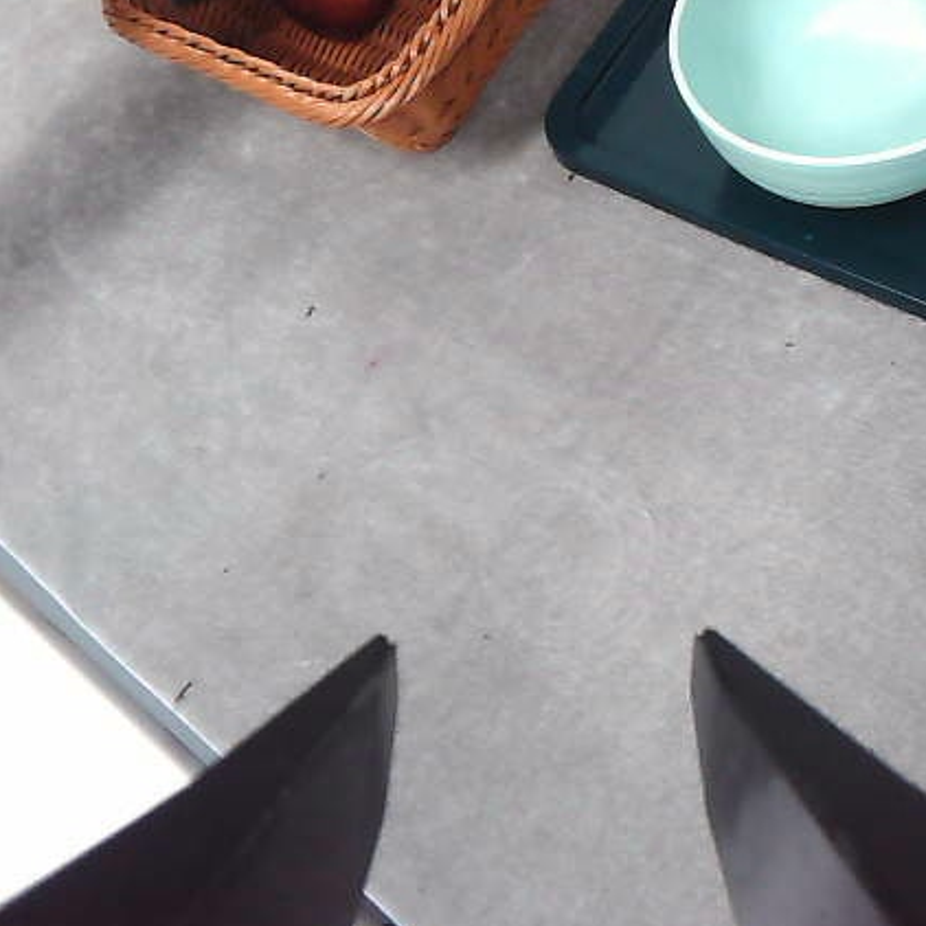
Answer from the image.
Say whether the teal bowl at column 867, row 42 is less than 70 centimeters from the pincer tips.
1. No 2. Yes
2

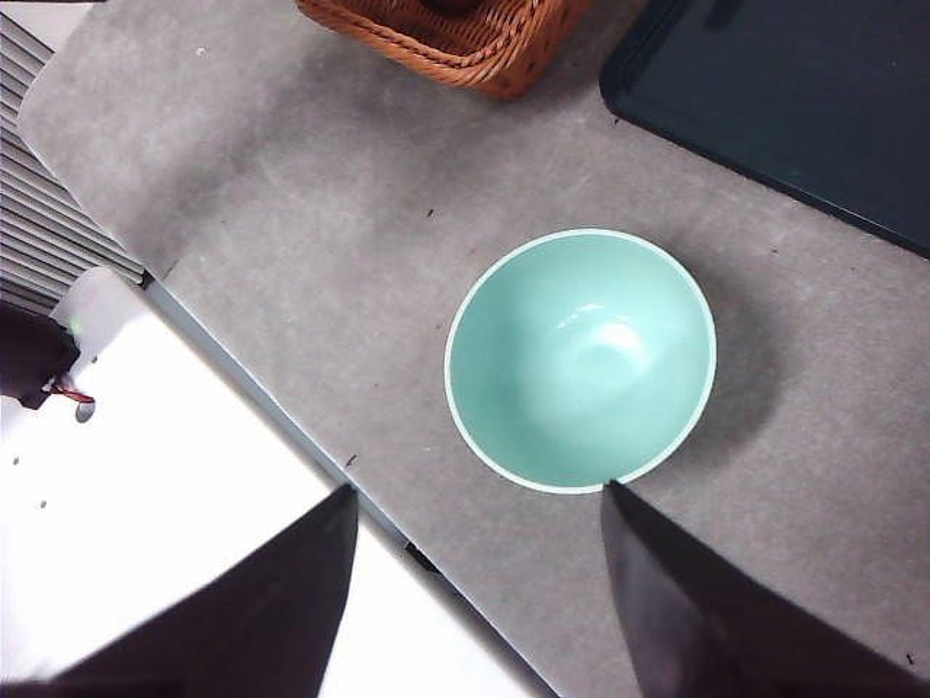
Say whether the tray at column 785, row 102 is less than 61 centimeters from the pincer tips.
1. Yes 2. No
1

